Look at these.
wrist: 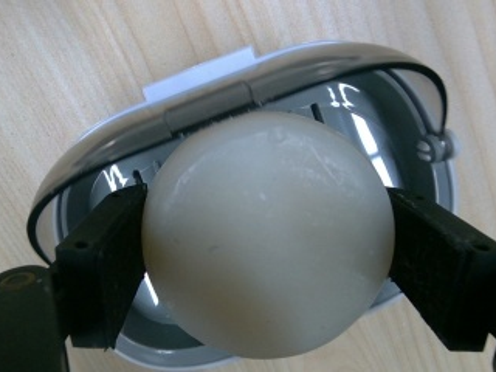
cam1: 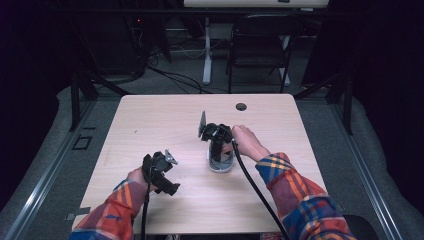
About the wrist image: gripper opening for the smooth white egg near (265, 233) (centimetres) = 6.3
